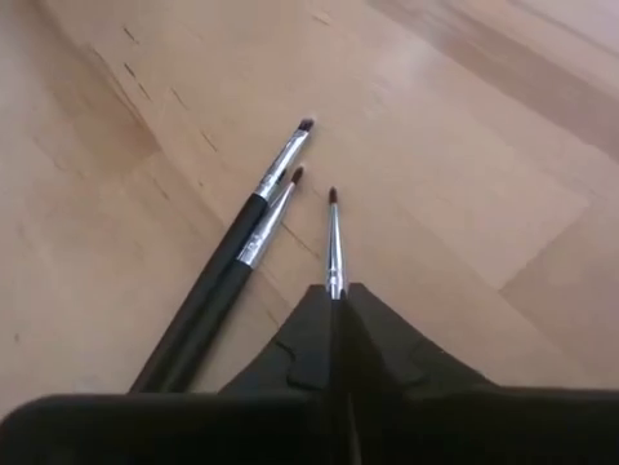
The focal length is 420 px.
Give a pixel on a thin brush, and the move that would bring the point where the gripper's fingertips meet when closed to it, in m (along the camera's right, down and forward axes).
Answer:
[334, 239], offset (-0.001, -0.017, -0.004)

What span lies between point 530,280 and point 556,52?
8.0cm

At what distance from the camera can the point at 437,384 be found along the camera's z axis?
0.200 ft

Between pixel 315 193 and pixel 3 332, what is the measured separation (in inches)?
3.12

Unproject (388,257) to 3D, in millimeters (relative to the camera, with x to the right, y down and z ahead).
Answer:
(19, 6, 103)

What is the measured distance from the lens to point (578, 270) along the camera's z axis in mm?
102

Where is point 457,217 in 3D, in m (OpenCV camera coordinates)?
(0.037, -0.004, 0.107)

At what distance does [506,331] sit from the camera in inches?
3.74

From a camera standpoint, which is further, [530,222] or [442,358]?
[530,222]

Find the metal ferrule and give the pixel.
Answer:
(334, 274)

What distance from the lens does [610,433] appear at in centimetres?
3.6

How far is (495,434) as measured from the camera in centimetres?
4.0

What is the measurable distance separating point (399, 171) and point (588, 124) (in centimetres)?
5.7

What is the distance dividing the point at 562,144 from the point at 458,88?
3.3cm

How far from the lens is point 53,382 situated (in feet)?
0.28

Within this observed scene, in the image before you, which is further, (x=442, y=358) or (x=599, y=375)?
(x=599, y=375)

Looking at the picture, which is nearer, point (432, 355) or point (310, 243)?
point (432, 355)

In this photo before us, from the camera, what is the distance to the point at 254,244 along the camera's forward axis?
10.3 centimetres

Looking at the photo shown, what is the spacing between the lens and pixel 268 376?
61 mm
